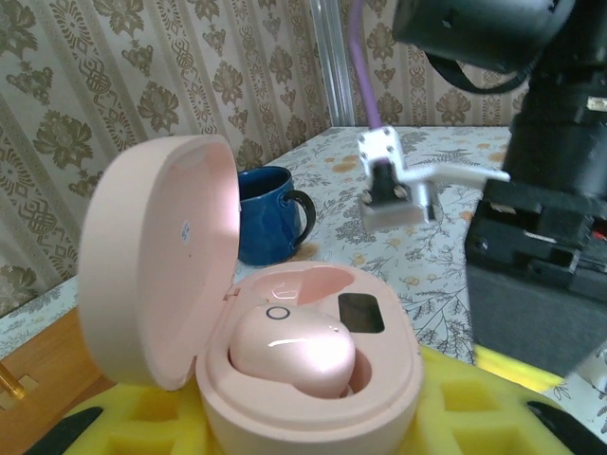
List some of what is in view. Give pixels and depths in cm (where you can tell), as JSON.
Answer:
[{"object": "lid", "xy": [152, 261]}, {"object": "pink charging case", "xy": [384, 379], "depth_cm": 5.6}]

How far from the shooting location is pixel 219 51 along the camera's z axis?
61.7cm

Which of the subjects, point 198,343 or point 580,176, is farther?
point 580,176

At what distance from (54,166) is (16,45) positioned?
138mm

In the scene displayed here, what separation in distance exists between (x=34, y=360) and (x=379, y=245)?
341 mm

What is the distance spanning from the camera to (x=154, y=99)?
21.46 inches

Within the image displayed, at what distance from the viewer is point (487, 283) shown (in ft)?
0.514

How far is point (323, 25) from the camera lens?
777 millimetres

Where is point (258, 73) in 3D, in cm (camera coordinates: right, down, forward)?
(-9.0, -28.9, 68.9)

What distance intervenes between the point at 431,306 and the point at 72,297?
0.403m

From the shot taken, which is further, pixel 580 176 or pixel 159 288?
pixel 580 176

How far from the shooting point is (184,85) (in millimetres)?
578

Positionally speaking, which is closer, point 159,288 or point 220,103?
point 159,288

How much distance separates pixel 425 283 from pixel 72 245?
1.475 feet

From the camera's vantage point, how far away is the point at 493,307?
15.6 cm

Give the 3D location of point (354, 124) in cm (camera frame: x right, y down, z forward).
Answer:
(11.3, -24.7, 88.0)

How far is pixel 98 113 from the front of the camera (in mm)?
489

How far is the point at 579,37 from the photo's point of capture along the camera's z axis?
159 millimetres
